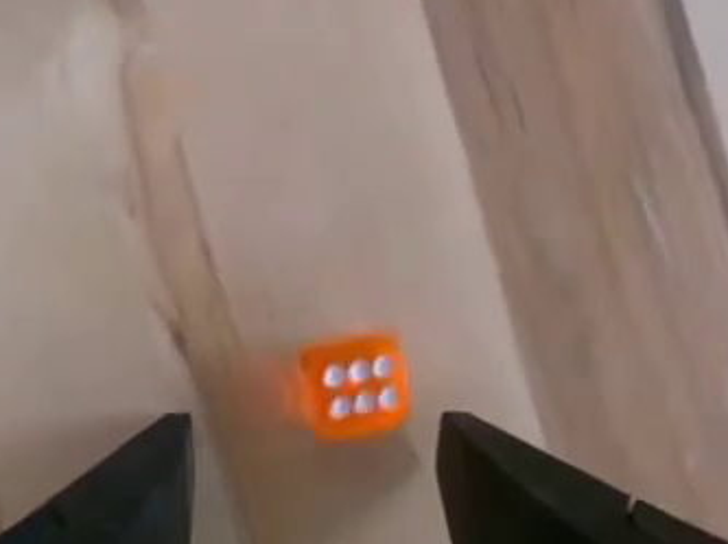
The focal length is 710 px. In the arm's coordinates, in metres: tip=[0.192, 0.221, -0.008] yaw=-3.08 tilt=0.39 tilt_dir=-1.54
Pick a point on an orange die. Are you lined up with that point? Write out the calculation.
Orange die: pixel (353, 385)
Spot straight below the gripper: (328, 435)
Offset right in the picture ≈ 0.004 m
Offset up in the picture ≈ 0.008 m
Picture right, in the arm's axes = (cos(yaw), sin(yaw)) = (cos(-3.08), sin(-3.08)) = (-0.998, -0.062)
Picture up, in the arm's axes = (-sin(yaw), cos(yaw)) = (0.062, -0.998)
Move = offset right · picture right + offset up · picture up = 0.004 · (-0.998, -0.062) + 0.008 · (0.062, -0.998) = (-0.003, -0.008) m
Goal = tip + move = (0.192, 0.221) + (-0.003, -0.008) = (0.189, 0.213) m
Length of the move = √((-0.003)² + (-0.008)²) = 0.009 m
Lined up (within 0.02 m)? 0.009 < 0.02, so yes
